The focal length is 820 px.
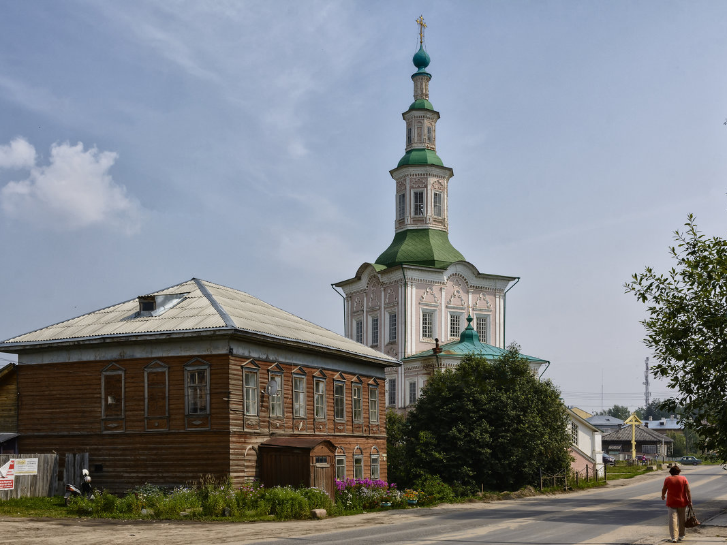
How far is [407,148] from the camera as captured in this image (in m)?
65.0

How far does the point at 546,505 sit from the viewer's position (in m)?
30.7

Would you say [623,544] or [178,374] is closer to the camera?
[623,544]

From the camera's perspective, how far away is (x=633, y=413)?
78.1 metres

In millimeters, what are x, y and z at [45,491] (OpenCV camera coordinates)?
(-10254, 7060, 26455)

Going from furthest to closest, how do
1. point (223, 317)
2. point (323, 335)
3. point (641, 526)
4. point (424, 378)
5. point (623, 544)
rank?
point (424, 378), point (323, 335), point (223, 317), point (641, 526), point (623, 544)

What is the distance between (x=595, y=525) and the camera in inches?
849

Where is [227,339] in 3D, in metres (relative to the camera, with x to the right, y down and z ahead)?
(-4.33, 2.13, 26.03)

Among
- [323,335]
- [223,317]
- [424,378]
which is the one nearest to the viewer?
[223,317]

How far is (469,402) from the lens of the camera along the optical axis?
3713 centimetres

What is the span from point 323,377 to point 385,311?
2914 centimetres

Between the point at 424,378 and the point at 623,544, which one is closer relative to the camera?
the point at 623,544

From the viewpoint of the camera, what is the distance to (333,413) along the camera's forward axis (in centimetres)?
3143

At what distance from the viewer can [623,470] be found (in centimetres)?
7217

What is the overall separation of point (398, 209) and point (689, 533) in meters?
46.3

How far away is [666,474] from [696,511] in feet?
135

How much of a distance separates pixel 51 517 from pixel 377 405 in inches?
621

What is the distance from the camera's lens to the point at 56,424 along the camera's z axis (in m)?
27.9

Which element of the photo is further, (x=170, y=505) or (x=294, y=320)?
(x=294, y=320)

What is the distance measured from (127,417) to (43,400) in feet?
11.8

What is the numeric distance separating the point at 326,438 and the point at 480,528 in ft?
36.5

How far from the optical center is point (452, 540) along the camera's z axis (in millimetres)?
17441

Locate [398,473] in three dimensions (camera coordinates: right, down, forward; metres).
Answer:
(1.63, 9.26, 37.65)
